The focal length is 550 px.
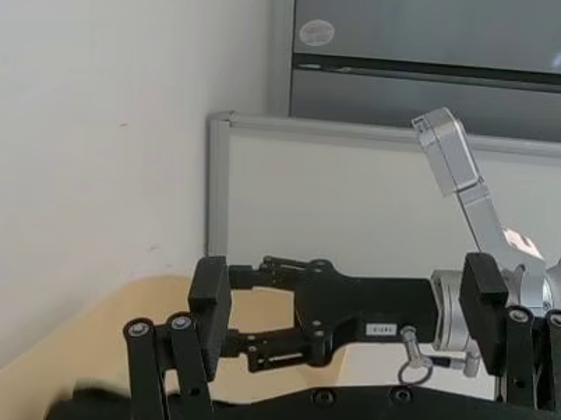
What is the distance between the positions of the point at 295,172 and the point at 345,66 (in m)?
0.439

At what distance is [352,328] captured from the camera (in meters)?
0.372

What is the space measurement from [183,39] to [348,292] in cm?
49.0

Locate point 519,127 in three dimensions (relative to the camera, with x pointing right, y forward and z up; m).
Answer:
(0.513, 1.131, 0.177)

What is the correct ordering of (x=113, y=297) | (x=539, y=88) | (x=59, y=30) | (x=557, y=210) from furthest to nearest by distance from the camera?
(x=539, y=88), (x=557, y=210), (x=113, y=297), (x=59, y=30)

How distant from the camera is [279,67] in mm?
1144

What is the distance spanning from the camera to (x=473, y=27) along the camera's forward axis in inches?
43.59

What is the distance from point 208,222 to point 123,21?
38.0 cm

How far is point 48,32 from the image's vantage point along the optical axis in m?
0.499

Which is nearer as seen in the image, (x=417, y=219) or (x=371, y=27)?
(x=417, y=219)

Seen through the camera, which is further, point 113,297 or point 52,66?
point 113,297

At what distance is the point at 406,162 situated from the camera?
0.794 meters

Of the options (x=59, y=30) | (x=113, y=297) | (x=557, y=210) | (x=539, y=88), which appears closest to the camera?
(x=59, y=30)

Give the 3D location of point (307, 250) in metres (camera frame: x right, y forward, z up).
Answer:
(0.044, 0.867, -0.064)

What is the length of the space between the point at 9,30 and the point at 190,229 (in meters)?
0.450

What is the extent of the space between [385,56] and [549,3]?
347 millimetres

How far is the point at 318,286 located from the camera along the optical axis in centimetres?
38.1

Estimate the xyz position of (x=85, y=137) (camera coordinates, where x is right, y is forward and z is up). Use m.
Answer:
(-0.193, 0.575, 0.073)

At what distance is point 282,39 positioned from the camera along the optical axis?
3.697ft

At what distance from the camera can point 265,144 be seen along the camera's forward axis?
0.844 metres

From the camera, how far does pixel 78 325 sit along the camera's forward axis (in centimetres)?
52.6

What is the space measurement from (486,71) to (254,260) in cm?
64.9

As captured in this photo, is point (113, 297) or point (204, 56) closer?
point (113, 297)
